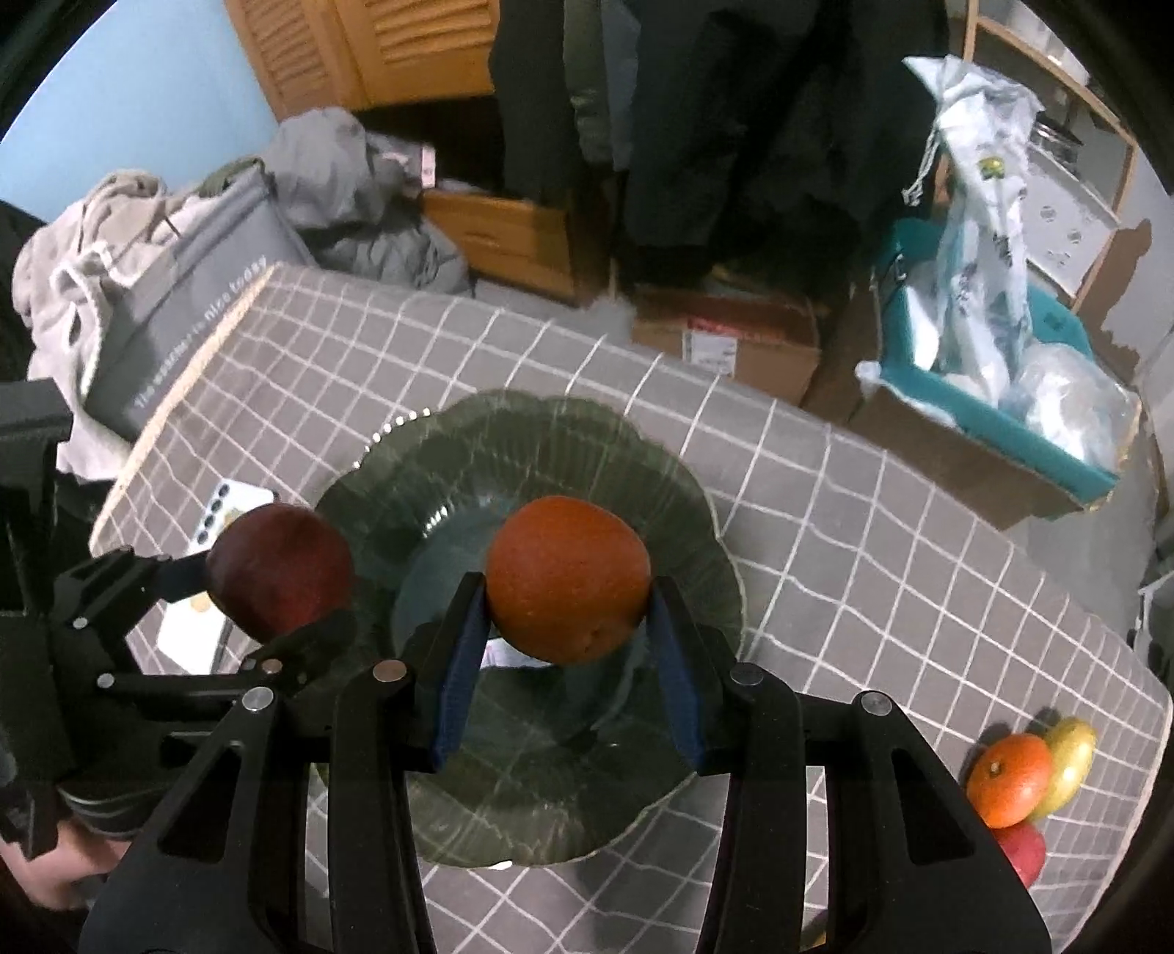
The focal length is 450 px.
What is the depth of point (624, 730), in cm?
19.4
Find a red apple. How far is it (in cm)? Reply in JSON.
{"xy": [279, 564], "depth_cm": 14.4}
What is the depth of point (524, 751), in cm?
20.4
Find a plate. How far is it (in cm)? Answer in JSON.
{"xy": [564, 756], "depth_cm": 19.7}
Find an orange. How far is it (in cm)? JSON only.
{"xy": [569, 571], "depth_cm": 10.3}
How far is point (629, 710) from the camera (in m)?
0.199
